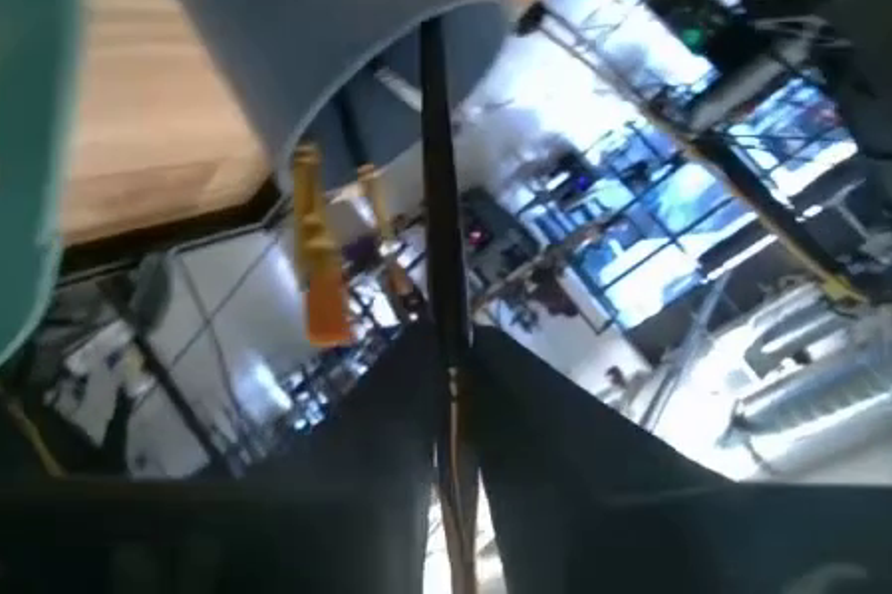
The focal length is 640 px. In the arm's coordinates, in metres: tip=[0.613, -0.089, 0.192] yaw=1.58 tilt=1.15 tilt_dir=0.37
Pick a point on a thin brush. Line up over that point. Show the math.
Thin brush: at (440, 177)
Where the gripper would land: above the image
Offset right in the image ≈ 0.016 m
Offset up in the image ≈ -0.004 m
Image right, in the arm's axes = (cos(yaw), sin(yaw)) = (cos(1.58), sin(1.58)) = (-0.009, 1.000)
Image up, in the arm's axes = (-sin(yaw), cos(yaw)) = (-1.000, -0.009)
Move = offset right × image right + offset up × image up = 0.016 × (-0.009, 1.000) + (-0.004) × (-1.000, -0.009) = (0.004, 0.016) m
Goal = tip + move = (0.613, -0.089) + (0.004, 0.016) = (0.617, -0.073) m
Length of the move = √(0.004² + 0.016²) = 0.016 m
Lined up to begin with (within 0.02 m)? 0.016 < 0.02, so yes
